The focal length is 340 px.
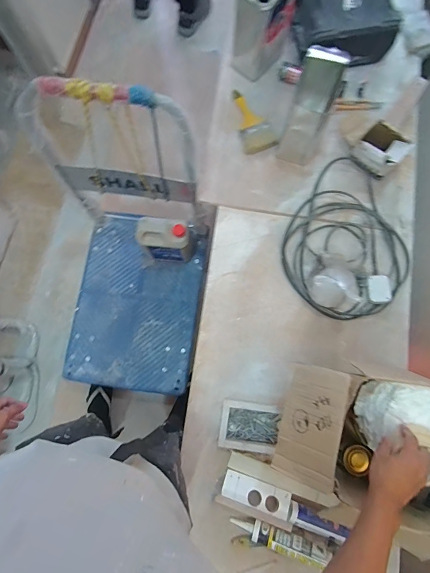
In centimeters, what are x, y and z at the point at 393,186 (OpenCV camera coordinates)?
(53.2, -30.0, 100.8)

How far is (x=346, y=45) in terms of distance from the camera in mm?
943

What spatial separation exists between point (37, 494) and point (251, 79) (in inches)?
46.72

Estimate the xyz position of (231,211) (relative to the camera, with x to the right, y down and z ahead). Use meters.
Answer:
(0.050, -0.231, 1.037)

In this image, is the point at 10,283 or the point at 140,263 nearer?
the point at 140,263

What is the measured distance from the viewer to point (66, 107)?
1.64m

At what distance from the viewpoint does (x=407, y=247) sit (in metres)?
1.01

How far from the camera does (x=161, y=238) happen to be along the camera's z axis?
3.800ft

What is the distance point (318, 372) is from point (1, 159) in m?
1.75

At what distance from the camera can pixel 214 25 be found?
1.72 metres

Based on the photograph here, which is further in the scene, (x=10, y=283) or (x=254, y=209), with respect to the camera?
(x=10, y=283)

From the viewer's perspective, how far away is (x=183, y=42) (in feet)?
5.49

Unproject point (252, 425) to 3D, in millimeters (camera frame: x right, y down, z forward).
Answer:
(102, 379, 920)

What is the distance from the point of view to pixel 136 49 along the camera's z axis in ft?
5.40

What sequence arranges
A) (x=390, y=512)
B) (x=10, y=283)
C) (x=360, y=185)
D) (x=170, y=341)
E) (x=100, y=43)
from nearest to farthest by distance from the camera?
1. (x=390, y=512)
2. (x=360, y=185)
3. (x=170, y=341)
4. (x=10, y=283)
5. (x=100, y=43)

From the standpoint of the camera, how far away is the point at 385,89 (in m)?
1.05

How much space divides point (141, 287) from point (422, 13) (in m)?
1.32

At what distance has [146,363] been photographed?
1292mm

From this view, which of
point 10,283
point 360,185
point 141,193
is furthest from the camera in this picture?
point 10,283

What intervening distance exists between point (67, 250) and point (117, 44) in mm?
1140

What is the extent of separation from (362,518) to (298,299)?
0.57 meters

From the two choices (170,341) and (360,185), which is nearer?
(360,185)

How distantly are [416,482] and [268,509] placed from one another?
43.3 centimetres
